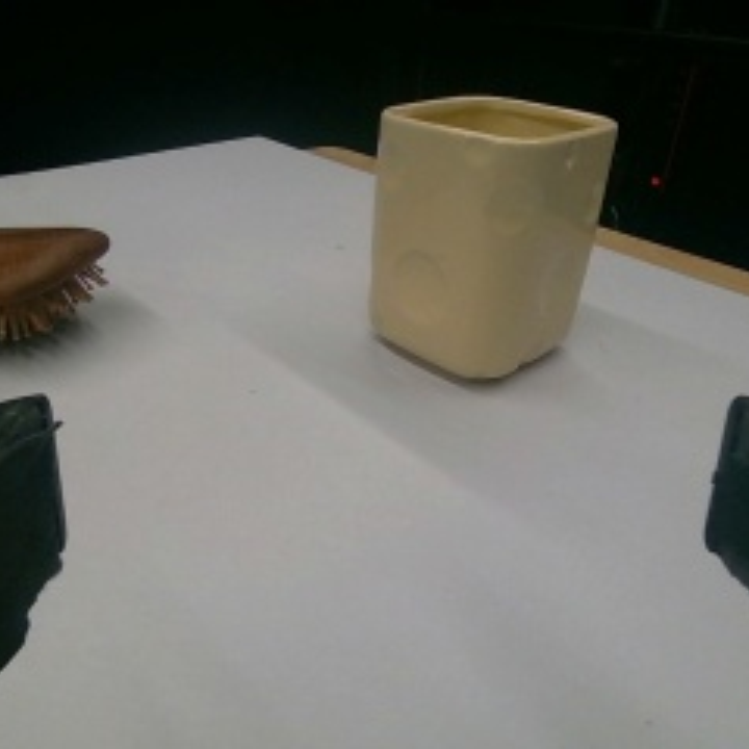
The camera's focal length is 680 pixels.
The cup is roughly 9.5 cm across.
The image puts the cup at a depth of 25.4 cm.
